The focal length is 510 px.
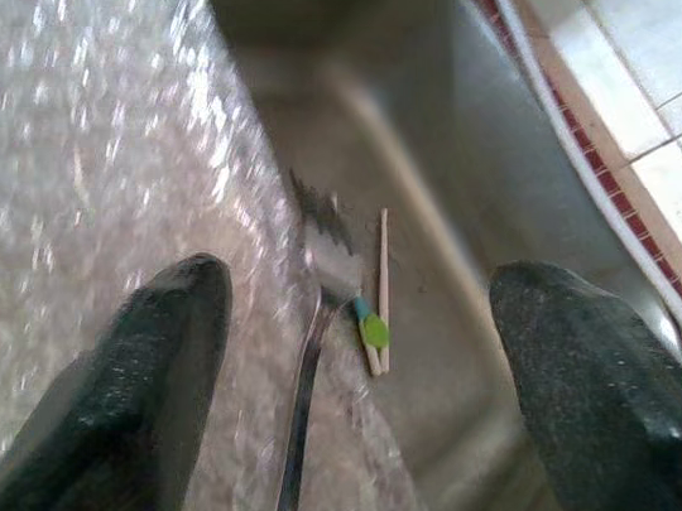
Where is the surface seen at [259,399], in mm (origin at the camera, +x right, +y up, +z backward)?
(-17, -29, -104)

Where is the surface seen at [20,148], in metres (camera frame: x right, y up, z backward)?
(-0.064, 0.022, -0.098)

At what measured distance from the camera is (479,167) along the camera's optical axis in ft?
1.410

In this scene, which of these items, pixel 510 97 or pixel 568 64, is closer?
pixel 510 97

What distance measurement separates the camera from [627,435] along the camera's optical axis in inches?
2.46

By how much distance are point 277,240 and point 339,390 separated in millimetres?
39

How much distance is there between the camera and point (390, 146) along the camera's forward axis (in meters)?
0.467

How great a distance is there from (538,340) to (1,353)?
0.289 ft

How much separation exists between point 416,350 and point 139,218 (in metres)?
0.325

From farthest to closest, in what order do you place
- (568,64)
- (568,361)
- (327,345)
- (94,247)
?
(568,64) → (327,345) → (94,247) → (568,361)

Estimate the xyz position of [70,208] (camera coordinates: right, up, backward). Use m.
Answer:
(-0.054, 0.009, -0.098)

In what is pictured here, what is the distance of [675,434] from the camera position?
5.9 cm

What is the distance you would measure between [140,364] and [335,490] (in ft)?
0.204

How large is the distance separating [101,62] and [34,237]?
0.170 ft

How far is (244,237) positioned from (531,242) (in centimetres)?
34.4

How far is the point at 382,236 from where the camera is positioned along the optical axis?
43.2 cm

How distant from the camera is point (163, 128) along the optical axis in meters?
0.118

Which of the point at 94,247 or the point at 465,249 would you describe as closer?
the point at 94,247

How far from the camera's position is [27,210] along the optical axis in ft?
0.308

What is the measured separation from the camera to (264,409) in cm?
10.4

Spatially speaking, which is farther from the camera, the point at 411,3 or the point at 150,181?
the point at 411,3

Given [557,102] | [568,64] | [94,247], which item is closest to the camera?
[94,247]

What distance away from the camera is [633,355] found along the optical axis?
6.9 cm
